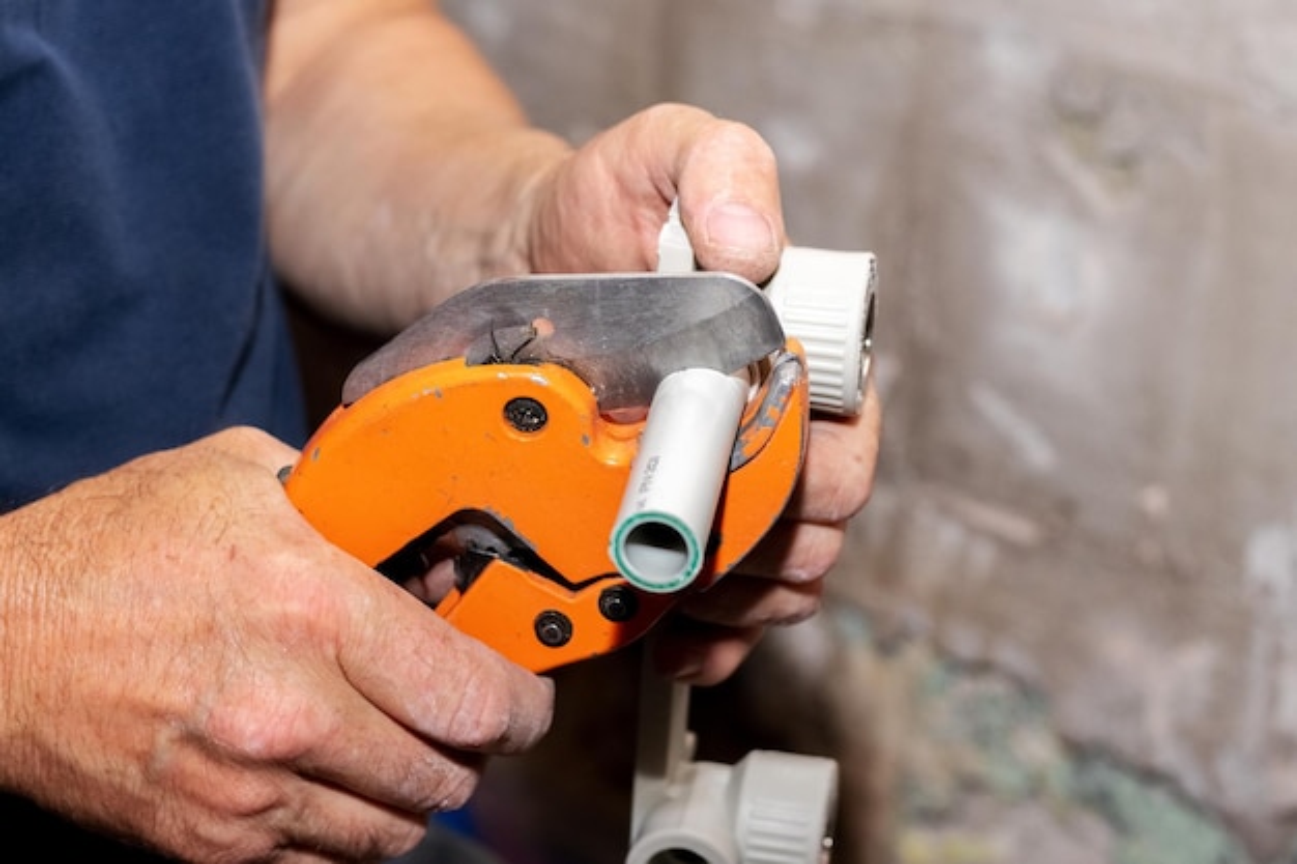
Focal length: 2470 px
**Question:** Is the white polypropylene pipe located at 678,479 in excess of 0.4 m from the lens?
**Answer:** Yes

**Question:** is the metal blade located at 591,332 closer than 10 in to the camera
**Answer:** No

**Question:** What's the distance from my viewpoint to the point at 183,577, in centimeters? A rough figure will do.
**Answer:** The point at 183,577 lies at roughly 56 cm from the camera.

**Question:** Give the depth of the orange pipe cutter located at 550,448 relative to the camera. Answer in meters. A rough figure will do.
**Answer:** From where the picture was taken, the orange pipe cutter located at 550,448 is about 0.56 m away.

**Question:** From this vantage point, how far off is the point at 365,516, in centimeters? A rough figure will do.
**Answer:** The point at 365,516 appears at a camera distance of 57 cm.

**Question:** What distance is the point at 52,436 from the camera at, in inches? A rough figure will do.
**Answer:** In camera coordinates, the point at 52,436 has a depth of 27 in.

